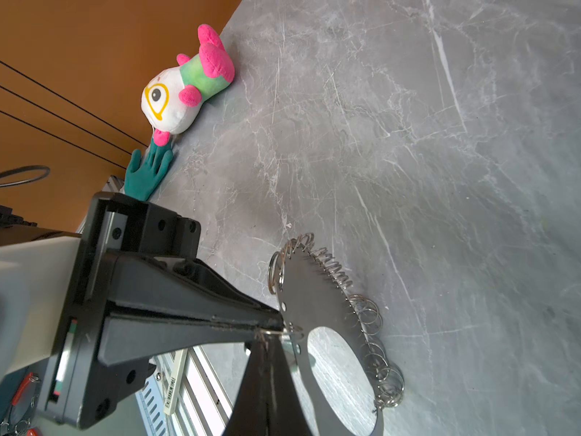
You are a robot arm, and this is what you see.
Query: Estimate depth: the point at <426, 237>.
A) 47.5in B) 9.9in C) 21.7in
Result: B
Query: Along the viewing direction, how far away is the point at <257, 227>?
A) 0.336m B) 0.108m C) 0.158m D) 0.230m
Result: A
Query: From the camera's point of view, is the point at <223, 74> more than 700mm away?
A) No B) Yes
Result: A
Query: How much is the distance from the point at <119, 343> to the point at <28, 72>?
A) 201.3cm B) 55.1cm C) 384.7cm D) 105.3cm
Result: B
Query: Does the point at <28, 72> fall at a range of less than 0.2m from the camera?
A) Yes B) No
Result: B
